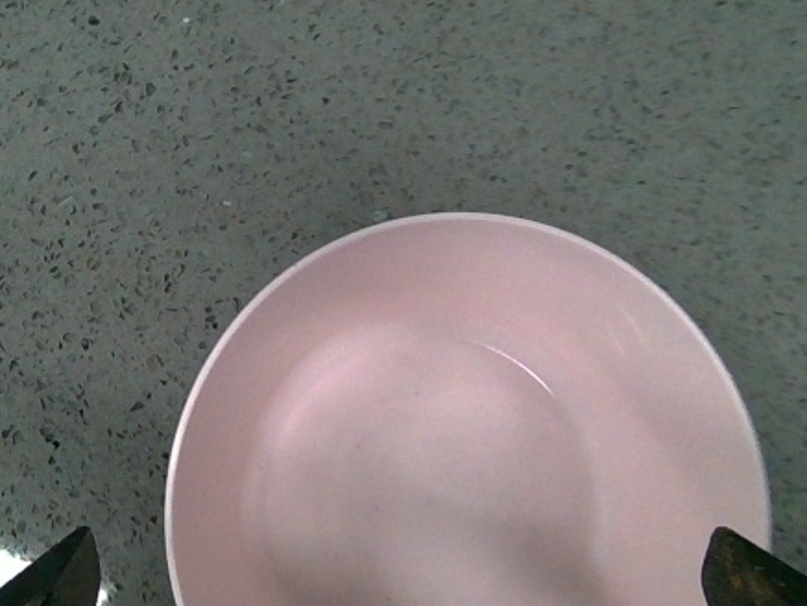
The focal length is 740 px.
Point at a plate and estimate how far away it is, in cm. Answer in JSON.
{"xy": [464, 451], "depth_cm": 18.6}
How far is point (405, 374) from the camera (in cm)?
18.7
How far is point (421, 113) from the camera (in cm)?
20.0
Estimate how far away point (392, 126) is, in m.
0.199
